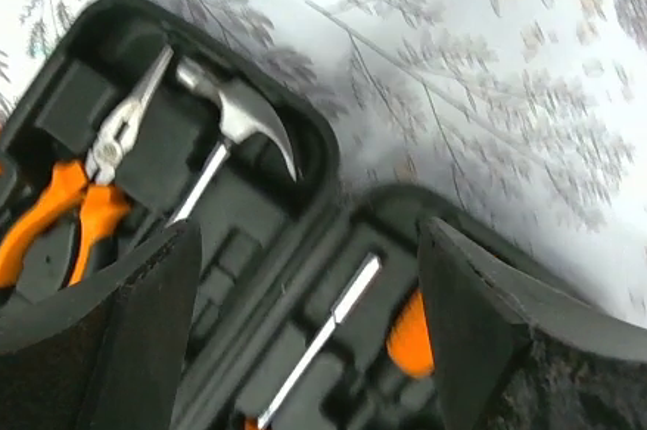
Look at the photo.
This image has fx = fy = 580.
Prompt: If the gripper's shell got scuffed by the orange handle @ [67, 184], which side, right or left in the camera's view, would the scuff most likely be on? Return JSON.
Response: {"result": "left"}

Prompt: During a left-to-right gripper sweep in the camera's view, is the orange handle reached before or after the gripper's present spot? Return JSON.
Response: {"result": "before"}

